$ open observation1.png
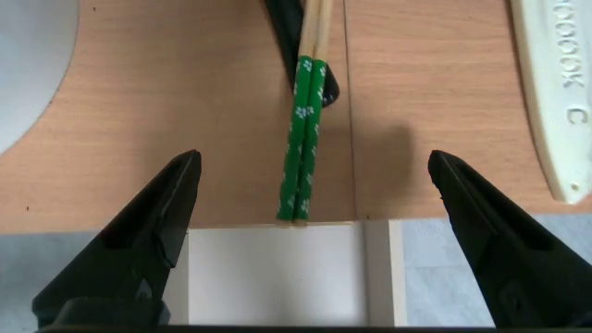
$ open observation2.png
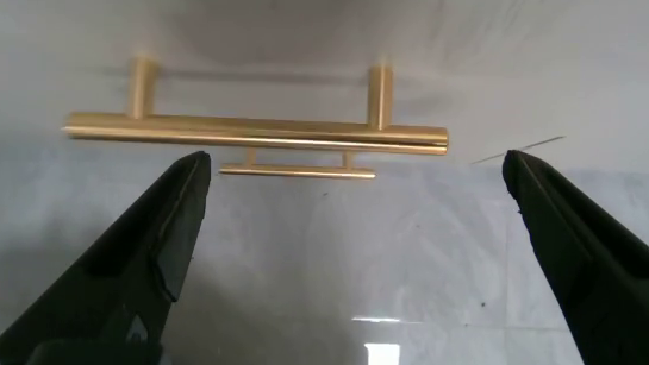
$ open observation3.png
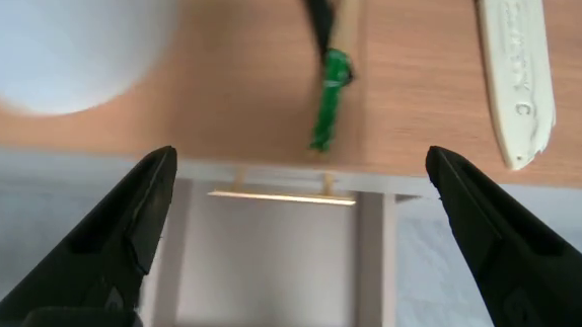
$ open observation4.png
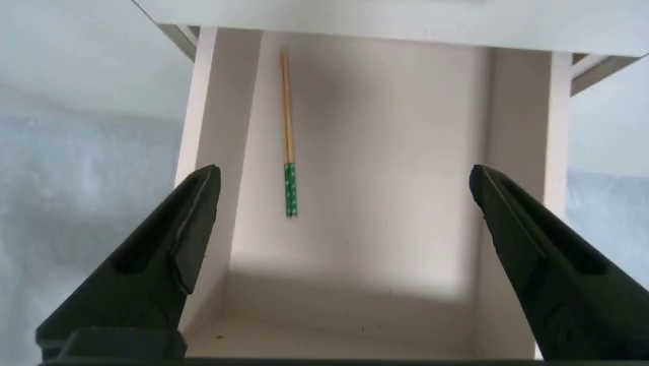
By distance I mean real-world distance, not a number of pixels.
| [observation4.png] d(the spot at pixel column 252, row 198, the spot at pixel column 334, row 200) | 11 centimetres. |
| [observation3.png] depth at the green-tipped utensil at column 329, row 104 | 22 centimetres. |
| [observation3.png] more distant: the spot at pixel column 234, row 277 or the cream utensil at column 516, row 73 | The spot at pixel column 234, row 277. |
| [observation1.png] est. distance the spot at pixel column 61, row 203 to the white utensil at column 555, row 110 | 23 centimetres. |
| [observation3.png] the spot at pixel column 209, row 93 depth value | 22 centimetres. |
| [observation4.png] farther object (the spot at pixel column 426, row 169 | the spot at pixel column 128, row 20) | The spot at pixel column 426, row 169. |
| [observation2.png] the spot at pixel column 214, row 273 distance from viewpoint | 56 centimetres. |
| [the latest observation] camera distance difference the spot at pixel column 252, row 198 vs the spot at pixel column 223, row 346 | 11 centimetres. |
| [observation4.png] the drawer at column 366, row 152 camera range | 45 centimetres. |
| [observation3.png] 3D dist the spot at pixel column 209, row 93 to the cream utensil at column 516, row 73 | 21 centimetres. |
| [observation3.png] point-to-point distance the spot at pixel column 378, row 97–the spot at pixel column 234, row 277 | 47 centimetres. |
